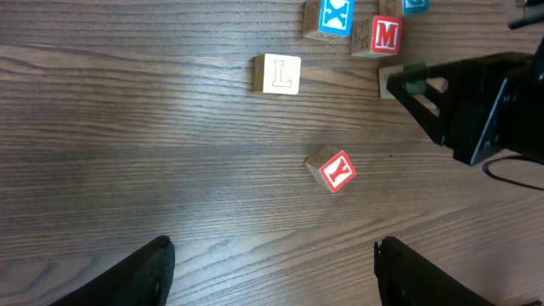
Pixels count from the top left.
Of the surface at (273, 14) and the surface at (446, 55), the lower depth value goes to the surface at (273, 14).
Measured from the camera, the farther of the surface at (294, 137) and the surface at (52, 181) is the surface at (294, 137).
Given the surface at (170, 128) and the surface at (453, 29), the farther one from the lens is the surface at (453, 29).
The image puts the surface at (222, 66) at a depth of 22.9 cm.
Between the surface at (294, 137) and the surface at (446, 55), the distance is 20.1 cm.
